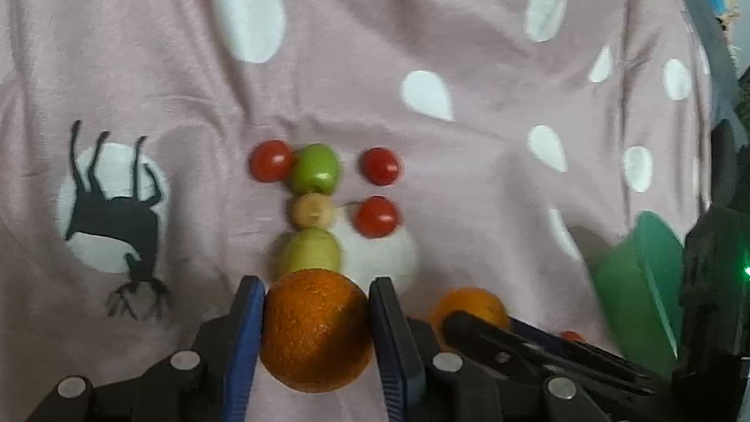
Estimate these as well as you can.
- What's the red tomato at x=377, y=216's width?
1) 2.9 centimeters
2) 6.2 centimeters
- 1)
